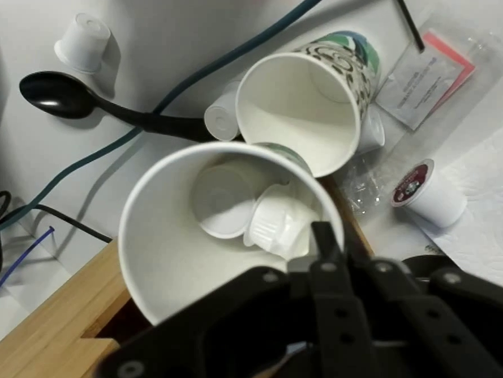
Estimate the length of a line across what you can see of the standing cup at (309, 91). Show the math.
Physical size: about 7.6 cm
Edge pixels: (255, 64), (363, 118)
Apparent size = sqrt((363 - 255)^2 + (118 - 64)^2) = 121 px
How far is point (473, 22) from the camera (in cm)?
29.3
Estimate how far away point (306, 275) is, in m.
0.131
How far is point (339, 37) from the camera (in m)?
0.303
